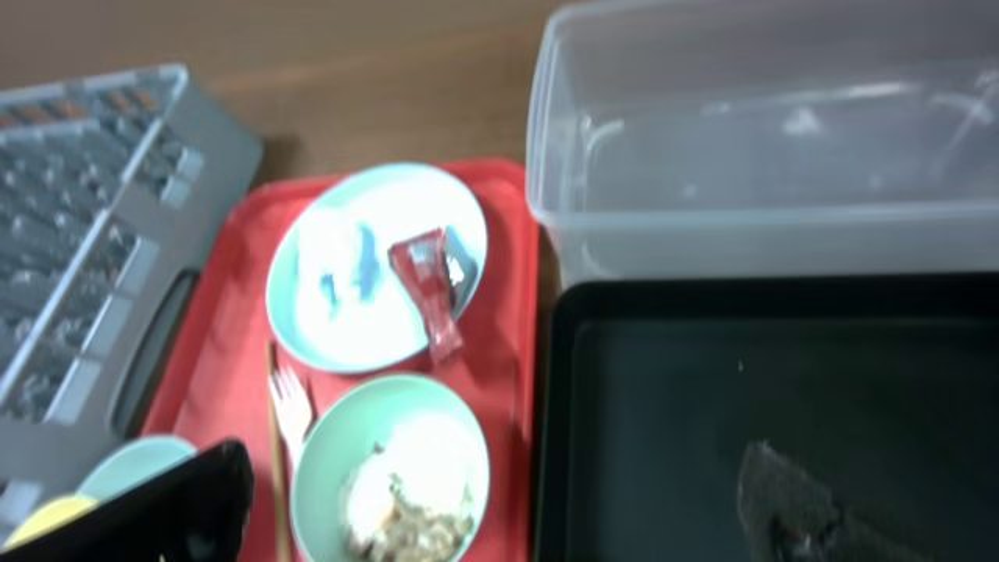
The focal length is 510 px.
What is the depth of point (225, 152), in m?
0.482
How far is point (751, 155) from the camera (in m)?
0.376
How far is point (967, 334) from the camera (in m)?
0.286
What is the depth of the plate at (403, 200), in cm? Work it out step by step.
True size ≈ 18.6 cm
Opposite edges: (287, 349), (466, 186)
Apparent size = √((466 - 287)² + (349 - 186)²) = 242 px
Depth = focal length · true size / apparent size = 510 · 18.6 / 242 = 39.2 cm
